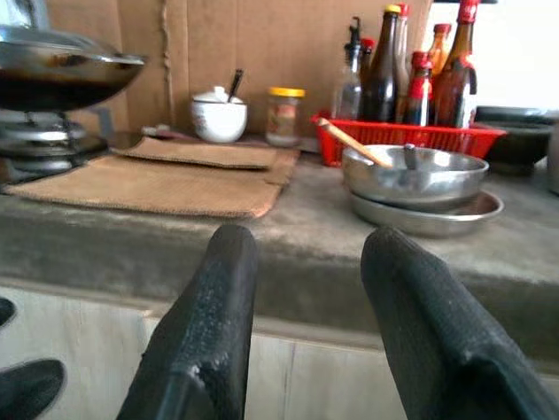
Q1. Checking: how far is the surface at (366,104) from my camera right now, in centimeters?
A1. Depth: 62.0 centimeters.

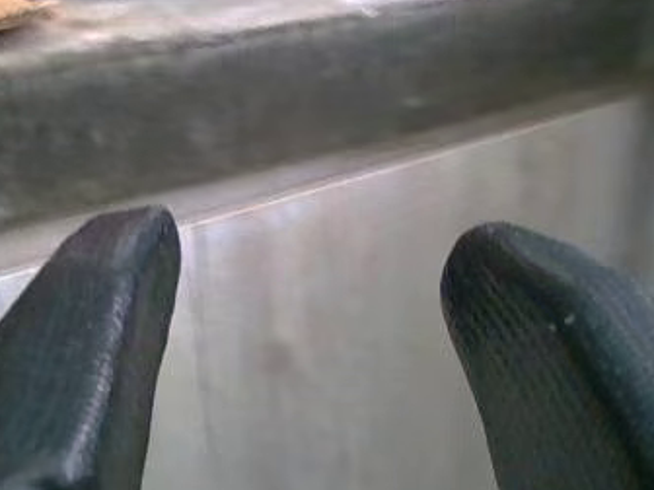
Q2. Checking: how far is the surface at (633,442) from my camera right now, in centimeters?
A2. Depth: 6.4 centimeters.

